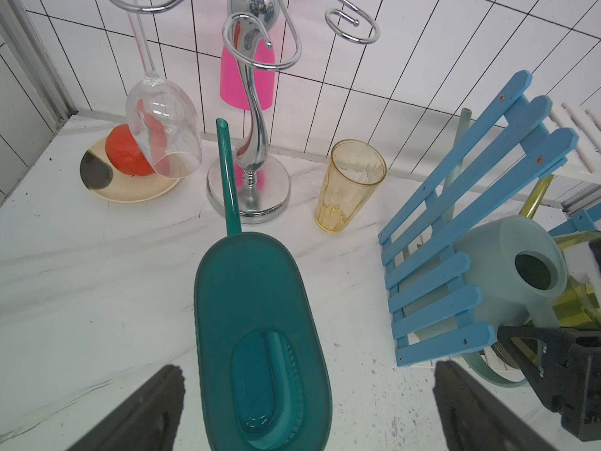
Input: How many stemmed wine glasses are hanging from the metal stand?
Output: There is one stemmed wine glass hanging from the stand.
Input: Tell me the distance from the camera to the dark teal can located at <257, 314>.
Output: approx. 7.8 in
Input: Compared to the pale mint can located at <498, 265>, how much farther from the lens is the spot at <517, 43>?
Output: approx. 5.7 in
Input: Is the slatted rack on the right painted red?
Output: No, it's light blue.
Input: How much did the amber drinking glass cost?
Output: Can't tell from the photo.
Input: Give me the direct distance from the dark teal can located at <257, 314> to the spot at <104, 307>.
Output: approx. 10.1 in
